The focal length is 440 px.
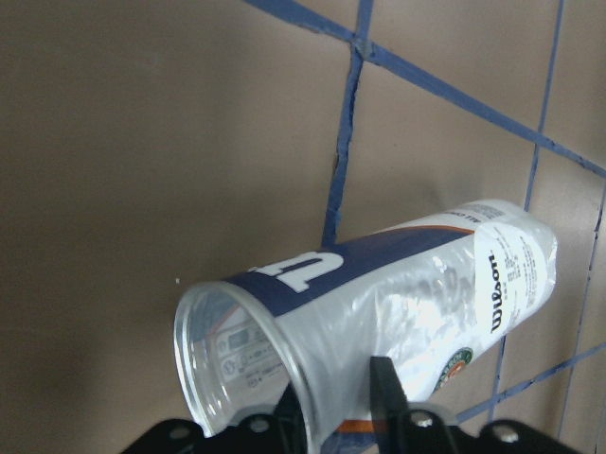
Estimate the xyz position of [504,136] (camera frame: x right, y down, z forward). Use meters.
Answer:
(0.151, -0.069, 0.336)

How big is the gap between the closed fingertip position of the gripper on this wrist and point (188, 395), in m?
0.058

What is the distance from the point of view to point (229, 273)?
7.30 inches

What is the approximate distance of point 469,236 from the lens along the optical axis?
0.199m

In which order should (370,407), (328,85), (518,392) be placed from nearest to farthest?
(370,407)
(328,85)
(518,392)

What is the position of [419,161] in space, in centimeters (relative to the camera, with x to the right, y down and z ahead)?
(6.8, -3.9, 26.6)

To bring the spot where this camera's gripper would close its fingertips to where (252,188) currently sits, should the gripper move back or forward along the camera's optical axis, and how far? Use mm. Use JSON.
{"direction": "forward", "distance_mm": 26}

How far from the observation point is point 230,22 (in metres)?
0.168

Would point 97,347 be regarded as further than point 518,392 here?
No

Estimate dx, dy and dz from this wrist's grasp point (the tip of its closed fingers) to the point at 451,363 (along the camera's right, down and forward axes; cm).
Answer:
(4.5, -0.4, 1.2)

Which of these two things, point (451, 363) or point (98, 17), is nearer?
point (98, 17)

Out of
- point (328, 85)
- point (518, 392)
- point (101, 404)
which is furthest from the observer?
point (518, 392)

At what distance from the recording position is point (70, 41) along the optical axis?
0.133m

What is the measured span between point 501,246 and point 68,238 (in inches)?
7.18

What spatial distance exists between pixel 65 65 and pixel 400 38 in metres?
0.169

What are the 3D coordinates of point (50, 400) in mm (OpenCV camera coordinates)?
(-85, 58, 145)

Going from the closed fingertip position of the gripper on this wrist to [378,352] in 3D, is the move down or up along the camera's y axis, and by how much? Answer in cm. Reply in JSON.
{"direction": "up", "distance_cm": 1.8}

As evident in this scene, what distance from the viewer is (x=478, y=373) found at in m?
0.369

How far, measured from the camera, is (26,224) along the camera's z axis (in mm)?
133

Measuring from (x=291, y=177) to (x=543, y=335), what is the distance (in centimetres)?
39.7

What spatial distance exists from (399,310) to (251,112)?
9.8 cm

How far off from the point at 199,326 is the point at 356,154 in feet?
0.386

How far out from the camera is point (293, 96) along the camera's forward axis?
0.636 ft

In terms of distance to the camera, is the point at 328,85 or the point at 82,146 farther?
the point at 328,85

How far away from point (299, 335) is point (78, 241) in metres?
0.081

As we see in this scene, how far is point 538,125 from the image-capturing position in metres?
0.376

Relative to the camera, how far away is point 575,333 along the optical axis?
1.791 feet
